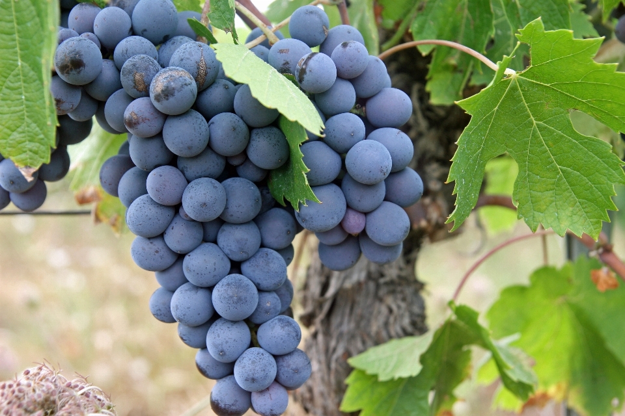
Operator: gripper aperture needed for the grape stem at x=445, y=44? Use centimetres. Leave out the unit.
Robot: 0.2
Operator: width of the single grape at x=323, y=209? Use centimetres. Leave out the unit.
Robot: 1.8
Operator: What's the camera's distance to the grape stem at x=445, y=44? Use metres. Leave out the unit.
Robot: 0.280
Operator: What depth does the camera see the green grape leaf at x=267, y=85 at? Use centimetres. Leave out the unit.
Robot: 21.6
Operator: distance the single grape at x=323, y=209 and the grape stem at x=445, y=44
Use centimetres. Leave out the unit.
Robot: 8.9
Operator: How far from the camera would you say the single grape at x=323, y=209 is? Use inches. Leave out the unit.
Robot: 9.6
